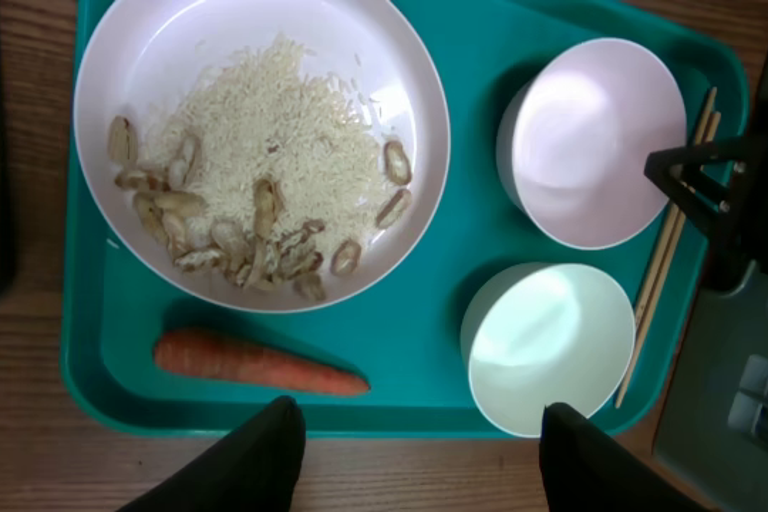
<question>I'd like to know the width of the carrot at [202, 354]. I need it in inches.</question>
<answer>About 0.9 in, judging by the image.</answer>
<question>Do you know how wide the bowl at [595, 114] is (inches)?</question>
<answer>About 4.4 in.</answer>
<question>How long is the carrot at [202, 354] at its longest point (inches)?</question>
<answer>It's about 4.6 in long.</answer>
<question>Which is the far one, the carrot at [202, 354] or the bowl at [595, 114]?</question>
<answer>The bowl is further.</answer>
